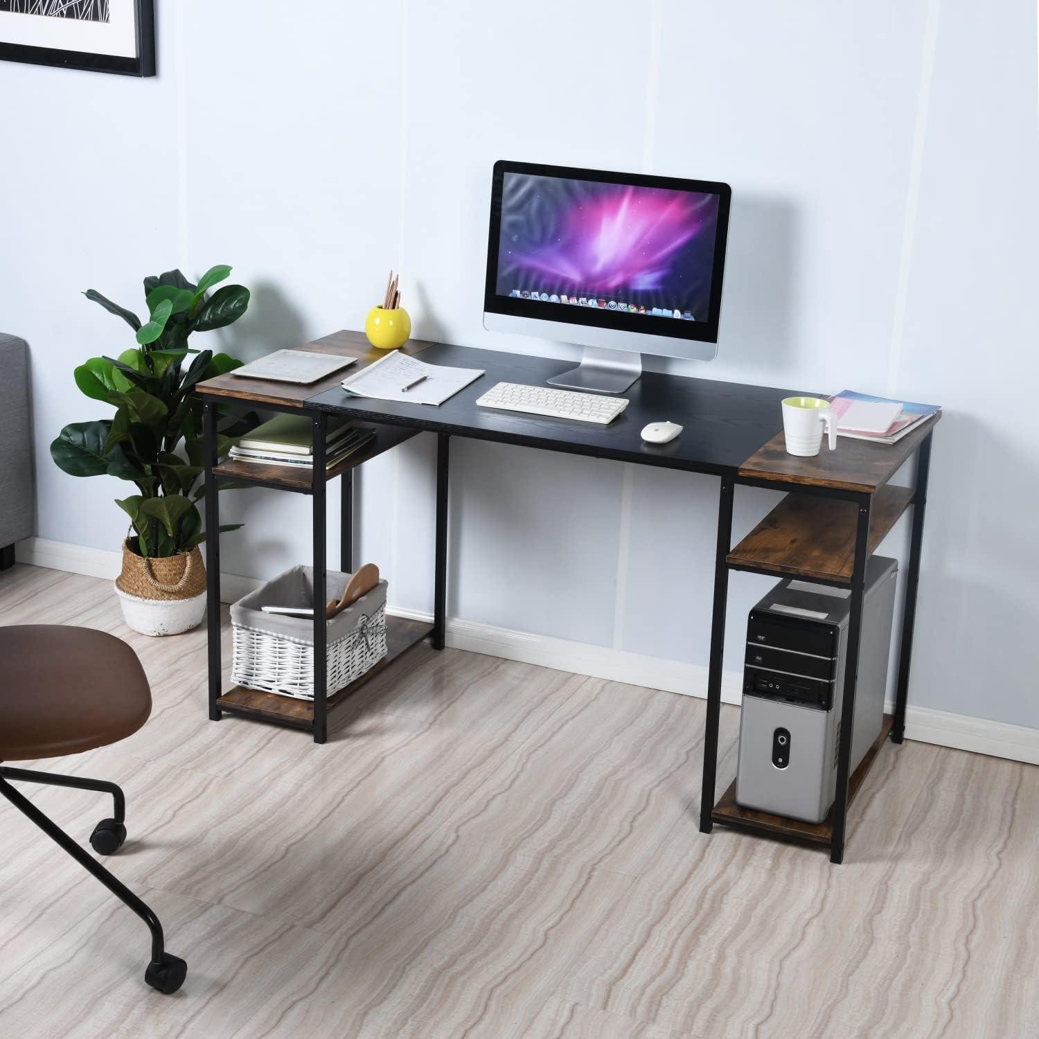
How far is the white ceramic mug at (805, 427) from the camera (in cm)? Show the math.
Edges: (809, 396), (809, 457)
Actual size: about 10.9 cm
Apparent size = 457 - 396 = 61 px
Focal length: about 1390 px
Distance = focal length * actual size / apparent size = 1390 * 10.9 / 61 = 248.4 cm
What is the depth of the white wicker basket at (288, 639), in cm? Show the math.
Edges: (232, 633), (386, 633)
Actual size: about 34.1 cm
Apparent size = 386 - 232 = 154 px
Distance = focal length * actual size / apparent size = 1390 * 34.1 / 154 = 307.8 cm
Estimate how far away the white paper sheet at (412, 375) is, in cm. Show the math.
Edges: (342, 387), (482, 370)
Actual size: about 29.4 cm
Apparent size = sqrt((482 - 342)^2 + (387 - 370)^2) = 141 px
Distance = focal length * actual size / apparent size = 1390 * 29.4 / 141 = 289.8 cm
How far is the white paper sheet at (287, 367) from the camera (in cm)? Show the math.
Edges: (232, 375), (356, 359)
Actual size: about 26.8 cm
Apparent size = sqrt((356 - 232)^2 + (375 - 359)^2) = 125 px
Distance = focal length * actual size / apparent size = 1390 * 26.8 / 125 = 298.0 cm
